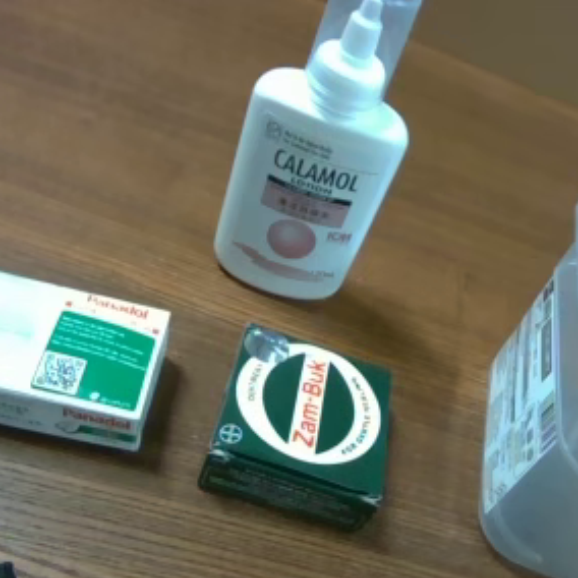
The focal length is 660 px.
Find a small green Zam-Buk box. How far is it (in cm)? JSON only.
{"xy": [296, 448], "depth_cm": 22.8}
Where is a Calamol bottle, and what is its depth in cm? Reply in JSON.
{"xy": [324, 137], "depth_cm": 24.3}
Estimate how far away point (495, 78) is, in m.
0.56
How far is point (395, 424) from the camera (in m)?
0.28
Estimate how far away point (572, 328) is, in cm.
21.8
